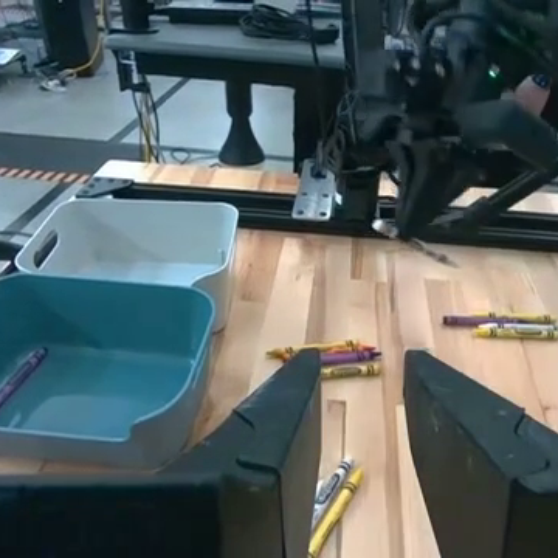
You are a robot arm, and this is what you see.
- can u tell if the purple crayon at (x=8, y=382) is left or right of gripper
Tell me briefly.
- Left, that's it.
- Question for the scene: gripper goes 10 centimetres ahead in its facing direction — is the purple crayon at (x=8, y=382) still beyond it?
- Yes.
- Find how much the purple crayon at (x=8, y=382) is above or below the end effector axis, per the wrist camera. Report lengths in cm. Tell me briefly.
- Approximately 17.2 centimetres down.
